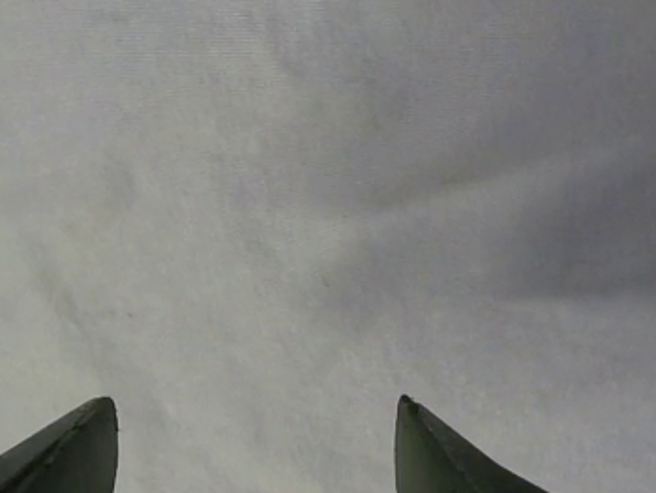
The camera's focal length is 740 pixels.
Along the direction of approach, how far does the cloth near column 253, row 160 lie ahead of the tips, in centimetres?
6.4
